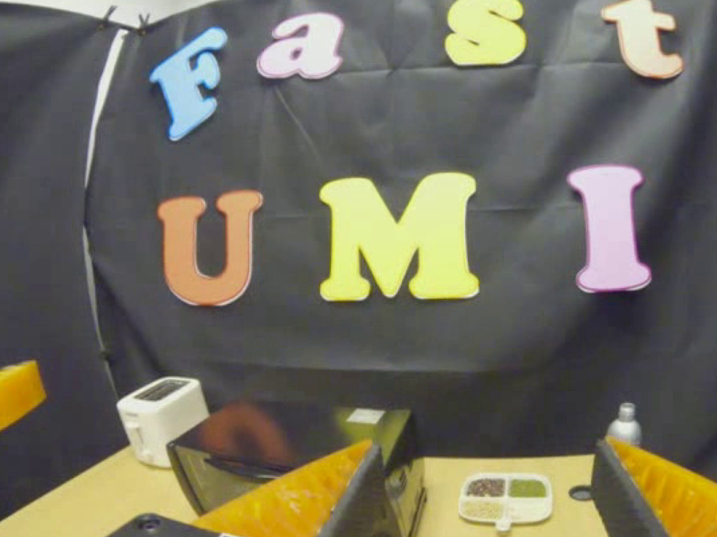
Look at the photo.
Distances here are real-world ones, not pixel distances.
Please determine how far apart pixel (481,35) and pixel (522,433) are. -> 1.091 m
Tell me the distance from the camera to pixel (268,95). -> 1.048 m
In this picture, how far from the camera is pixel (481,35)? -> 0.894 m
